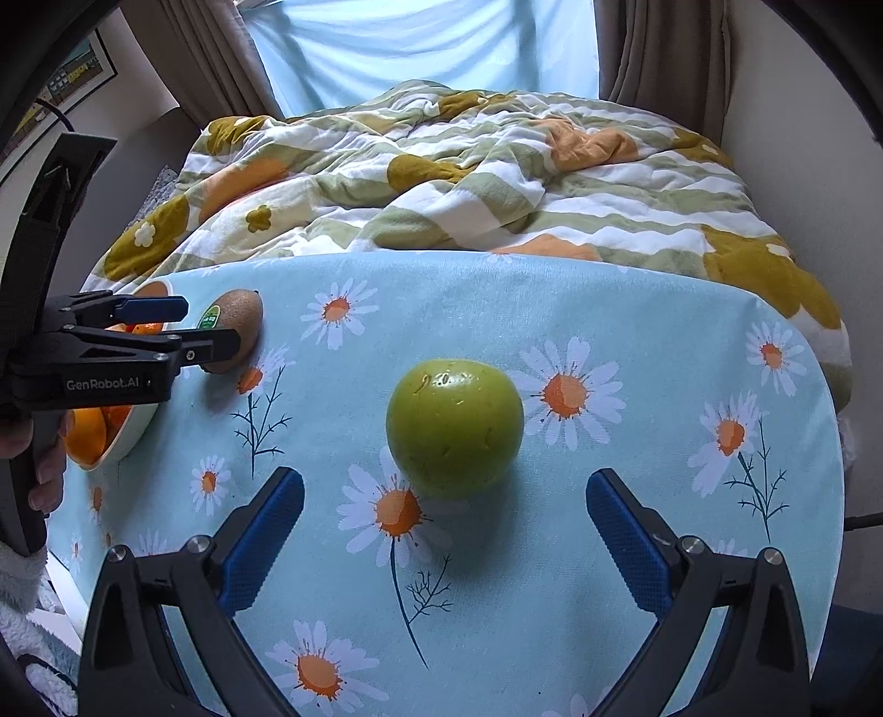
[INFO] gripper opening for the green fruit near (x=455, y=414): 5 centimeters
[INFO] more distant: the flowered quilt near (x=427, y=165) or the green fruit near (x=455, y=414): the flowered quilt
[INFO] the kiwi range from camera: 19 centimeters
